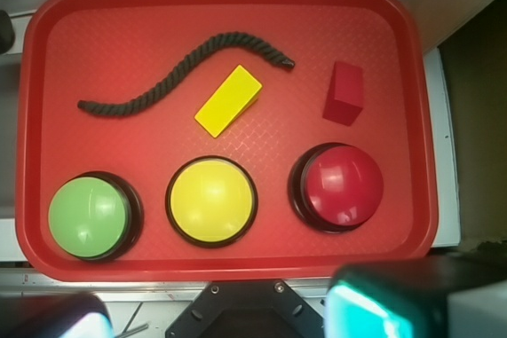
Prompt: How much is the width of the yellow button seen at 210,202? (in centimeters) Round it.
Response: approx. 8 centimeters

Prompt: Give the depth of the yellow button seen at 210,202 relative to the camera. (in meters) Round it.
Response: approx. 0.25 meters

